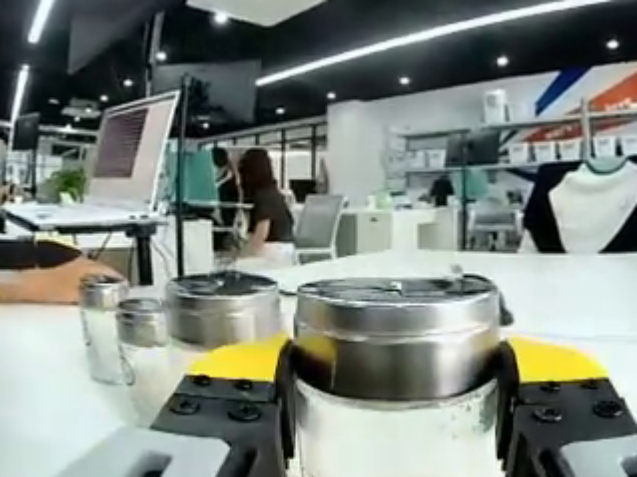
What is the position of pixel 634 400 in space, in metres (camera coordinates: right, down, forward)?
(0.220, 0.136, 0.233)

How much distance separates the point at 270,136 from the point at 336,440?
6061 mm

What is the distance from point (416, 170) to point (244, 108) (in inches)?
151.77

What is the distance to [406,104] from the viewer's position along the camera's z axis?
5.461 m

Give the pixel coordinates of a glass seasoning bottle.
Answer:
(392, 474)

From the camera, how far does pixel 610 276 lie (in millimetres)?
625

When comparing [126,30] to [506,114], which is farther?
[506,114]

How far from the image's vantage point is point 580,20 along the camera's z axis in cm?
368.2

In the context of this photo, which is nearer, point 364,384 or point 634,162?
point 364,384

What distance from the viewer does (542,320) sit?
462mm

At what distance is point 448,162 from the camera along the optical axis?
157.55 inches

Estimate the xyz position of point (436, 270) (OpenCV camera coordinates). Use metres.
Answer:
(0.244, 0.071, 0.866)

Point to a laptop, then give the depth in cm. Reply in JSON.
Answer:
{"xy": [130, 154], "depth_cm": 83.2}

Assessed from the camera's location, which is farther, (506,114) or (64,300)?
(506,114)

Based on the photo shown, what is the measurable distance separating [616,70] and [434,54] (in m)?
2.412

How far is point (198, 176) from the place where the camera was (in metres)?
1.925

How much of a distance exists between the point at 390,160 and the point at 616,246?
15.940 ft

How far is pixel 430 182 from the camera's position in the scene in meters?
5.450

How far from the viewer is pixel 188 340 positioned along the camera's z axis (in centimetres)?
17.3
